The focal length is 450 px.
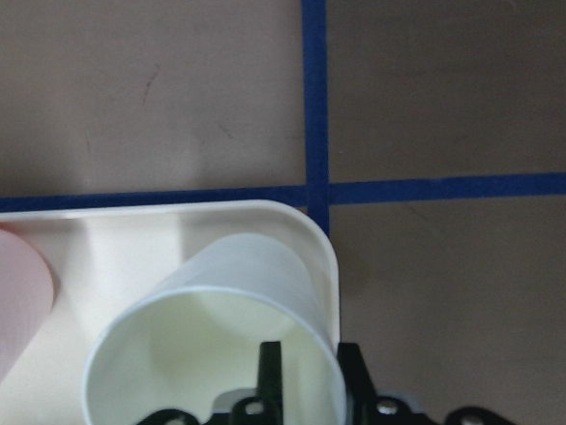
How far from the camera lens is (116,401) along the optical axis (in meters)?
0.16

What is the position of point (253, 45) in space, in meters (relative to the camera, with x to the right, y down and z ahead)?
(-0.012, -0.069, 0.185)

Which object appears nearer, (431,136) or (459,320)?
(431,136)

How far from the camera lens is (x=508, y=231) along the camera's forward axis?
206 mm

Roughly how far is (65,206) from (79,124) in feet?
0.13

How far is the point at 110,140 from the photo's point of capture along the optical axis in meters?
0.20

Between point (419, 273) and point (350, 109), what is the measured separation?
0.08 m

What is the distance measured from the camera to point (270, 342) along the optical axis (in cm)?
14.4

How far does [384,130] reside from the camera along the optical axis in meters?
0.19

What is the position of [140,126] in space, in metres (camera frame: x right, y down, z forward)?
(-0.061, -0.037, 0.193)

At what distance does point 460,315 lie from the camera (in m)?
0.22

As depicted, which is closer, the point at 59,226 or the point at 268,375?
the point at 268,375

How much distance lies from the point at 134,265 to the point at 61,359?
65 millimetres

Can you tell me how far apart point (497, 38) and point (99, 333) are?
223 millimetres

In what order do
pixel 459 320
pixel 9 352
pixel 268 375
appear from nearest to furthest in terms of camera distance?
1. pixel 268 375
2. pixel 9 352
3. pixel 459 320

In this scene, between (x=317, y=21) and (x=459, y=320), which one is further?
(x=459, y=320)

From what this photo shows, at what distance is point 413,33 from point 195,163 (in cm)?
10.6

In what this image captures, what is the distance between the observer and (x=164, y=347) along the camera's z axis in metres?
0.19

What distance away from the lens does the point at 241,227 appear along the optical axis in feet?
0.67

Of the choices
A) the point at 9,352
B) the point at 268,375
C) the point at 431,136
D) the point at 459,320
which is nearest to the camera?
the point at 268,375

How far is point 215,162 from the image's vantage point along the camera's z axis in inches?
7.77

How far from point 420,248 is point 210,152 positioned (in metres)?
0.10

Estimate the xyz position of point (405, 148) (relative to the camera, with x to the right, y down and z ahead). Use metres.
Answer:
(0.054, -0.028, 0.196)
